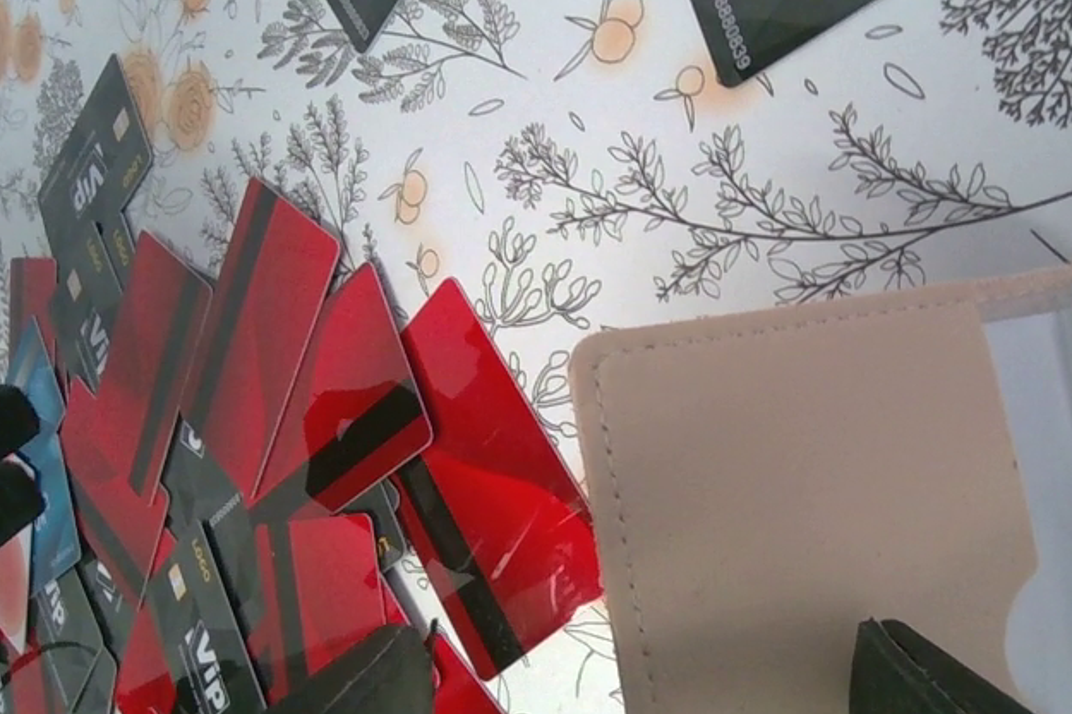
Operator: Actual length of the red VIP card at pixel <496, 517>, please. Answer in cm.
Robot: 8.3 cm
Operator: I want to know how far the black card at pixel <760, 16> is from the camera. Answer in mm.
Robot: 137 mm
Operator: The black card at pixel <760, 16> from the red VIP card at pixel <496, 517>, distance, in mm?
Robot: 120 mm
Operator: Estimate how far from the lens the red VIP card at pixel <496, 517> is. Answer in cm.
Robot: 17.5 cm
